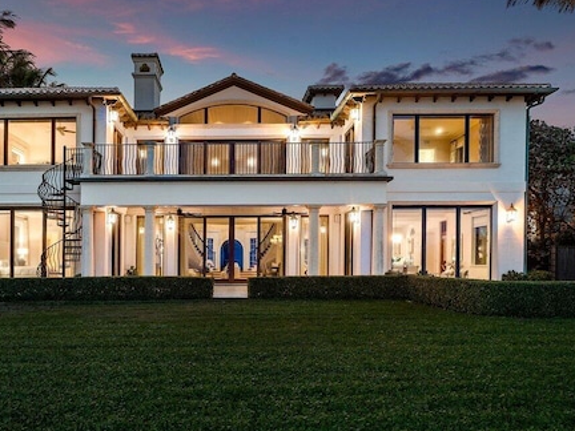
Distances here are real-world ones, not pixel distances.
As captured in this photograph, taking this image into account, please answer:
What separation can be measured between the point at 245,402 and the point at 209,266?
11.9 meters

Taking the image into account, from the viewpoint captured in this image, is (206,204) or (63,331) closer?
(63,331)

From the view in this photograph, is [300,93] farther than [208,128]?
Yes

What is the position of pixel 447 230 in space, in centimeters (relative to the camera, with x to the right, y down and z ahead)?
(480, 44, 1412)

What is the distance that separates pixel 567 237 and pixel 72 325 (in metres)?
17.0

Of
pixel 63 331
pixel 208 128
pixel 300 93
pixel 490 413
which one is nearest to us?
pixel 490 413

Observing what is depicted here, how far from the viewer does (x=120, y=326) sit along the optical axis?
316 inches

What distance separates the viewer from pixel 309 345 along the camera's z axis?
6.92 metres

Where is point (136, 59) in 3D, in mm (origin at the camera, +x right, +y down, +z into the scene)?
(-5672, -5869, 16112)

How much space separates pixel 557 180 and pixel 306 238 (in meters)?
9.42

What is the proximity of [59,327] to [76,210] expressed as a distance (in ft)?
19.8

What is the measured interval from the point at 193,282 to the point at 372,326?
5.20m

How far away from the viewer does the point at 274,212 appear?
631 inches

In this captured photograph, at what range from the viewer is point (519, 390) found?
514 cm

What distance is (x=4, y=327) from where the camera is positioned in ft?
25.4

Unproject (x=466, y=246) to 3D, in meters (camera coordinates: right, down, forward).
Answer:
(5.32, 0.91, 14.11)

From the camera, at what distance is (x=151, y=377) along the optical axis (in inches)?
206

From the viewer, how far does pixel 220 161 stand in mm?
14616

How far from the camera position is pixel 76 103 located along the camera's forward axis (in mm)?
13099

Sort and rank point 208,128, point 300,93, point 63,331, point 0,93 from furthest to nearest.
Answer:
point 300,93
point 208,128
point 0,93
point 63,331

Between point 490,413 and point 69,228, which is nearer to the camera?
point 490,413

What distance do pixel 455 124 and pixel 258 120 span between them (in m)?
6.23

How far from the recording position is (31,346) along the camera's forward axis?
6.51m
